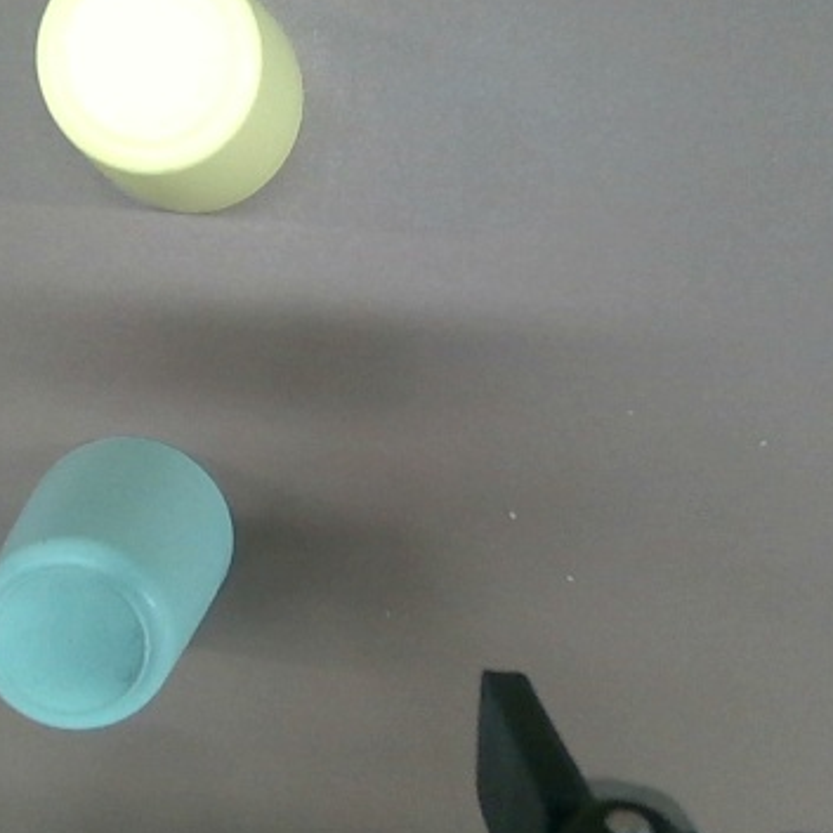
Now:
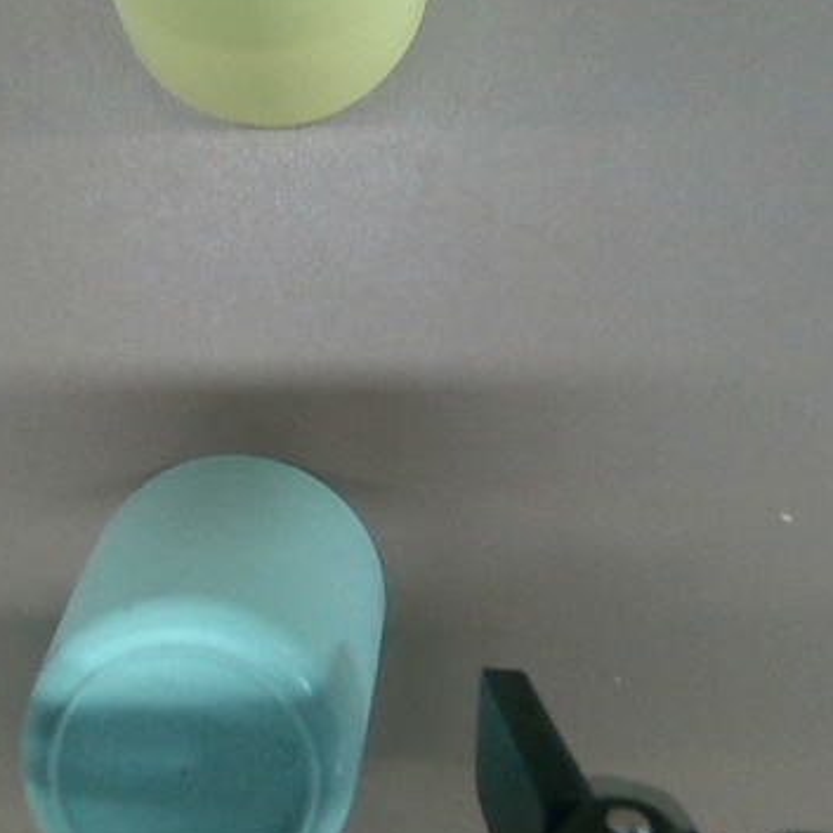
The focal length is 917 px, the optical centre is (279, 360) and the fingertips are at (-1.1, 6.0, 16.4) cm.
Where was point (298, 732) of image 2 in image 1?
[141, 628]
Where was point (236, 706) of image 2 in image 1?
[108, 608]
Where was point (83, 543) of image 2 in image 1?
[30, 484]
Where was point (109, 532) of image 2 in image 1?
[45, 481]
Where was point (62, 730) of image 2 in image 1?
out of view
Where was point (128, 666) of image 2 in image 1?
[45, 575]
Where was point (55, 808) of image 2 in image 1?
out of view
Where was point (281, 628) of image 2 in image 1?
[141, 566]
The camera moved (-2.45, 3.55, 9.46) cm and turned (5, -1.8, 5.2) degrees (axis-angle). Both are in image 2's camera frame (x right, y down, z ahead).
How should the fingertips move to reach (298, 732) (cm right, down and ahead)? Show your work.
Same point in image 1: (141, 628)
Lens distortion: small
With the camera's turn undone = (141, 628) rotated by (-5, 1.8, -5.2) degrees = (196, 727)
Shift in x = 196 - 298 = -102 px
Pixels from centre = 196 - 279 = -83 px
Depth = (focal length * move right - pixels from centre * move ahead) / shift = (917 * (-2.45) - (-83) * 9.46) / (-102) = (-2246.65 - (-785.18)) / (-102) = -1461.47 / (-102) = 14.3 cm
Right of the camera = (x - centre x) * depth / focal length = (298 - 279) * 14.3 / 917 = 0.3 cm
Down from the camera = (y - centre y) * depth / focal length = (732 - 360) * 14.3 / 917 = 5.8 cm
Offset = (right, down, depth) - fingertips = (0.3, 5.8, 14.3) - (-1.1, 6.0, 16.4) = (1.4, -0.2, -2.1) cm
Between the fingers? yes
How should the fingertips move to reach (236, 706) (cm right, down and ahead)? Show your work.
Same point in image 1: (108, 608)
Lens distortion: small
With the camera's turn undone = (108, 608) rotated by (-5, 1.8, -5.2) degrees = (161, 708)
Shift in x = 161 - 236 = -75 px
Pixels from centre = 161 - 279 = -118 px
Depth = (focal length * move right - pixels from centre * move ahead) / shift = (917 * (-2.45) - (-118) * 9.46) / (-75) = (-2246.65 - (-1116.28)) / (-75) = -1130.37 / (-75) = 15.1 cm
Right of the camera = (x - centre x) * depth / focal length = (236 - 279) * 15.1 / 917 = -0.7 cm
Down from the camera = (y - centre y) * depth / focal length = (706 - 360) * 15.1 / 917 = 5.7 cm
Offset = (right, down, depth) - fingertips = (-0.7, 5.7, 15.1) - (-1.1, 6.0, 16.4) = (0.4, -0.3, -1.3) cm
Between the fingers? yes
